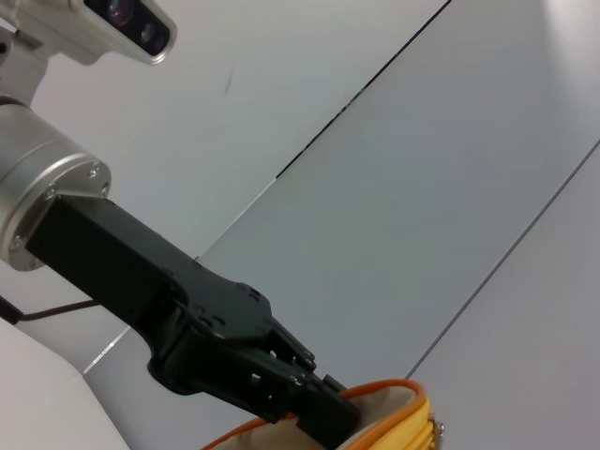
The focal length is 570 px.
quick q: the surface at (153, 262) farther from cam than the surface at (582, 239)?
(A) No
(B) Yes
A
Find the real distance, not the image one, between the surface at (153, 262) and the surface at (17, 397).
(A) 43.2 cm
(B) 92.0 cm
A
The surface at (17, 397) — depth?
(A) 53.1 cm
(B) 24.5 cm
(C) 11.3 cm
A
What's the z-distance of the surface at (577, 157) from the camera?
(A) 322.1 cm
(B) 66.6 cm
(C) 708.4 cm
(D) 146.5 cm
B
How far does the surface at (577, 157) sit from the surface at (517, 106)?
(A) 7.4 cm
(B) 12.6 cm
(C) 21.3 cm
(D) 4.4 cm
B
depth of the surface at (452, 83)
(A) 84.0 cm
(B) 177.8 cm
A
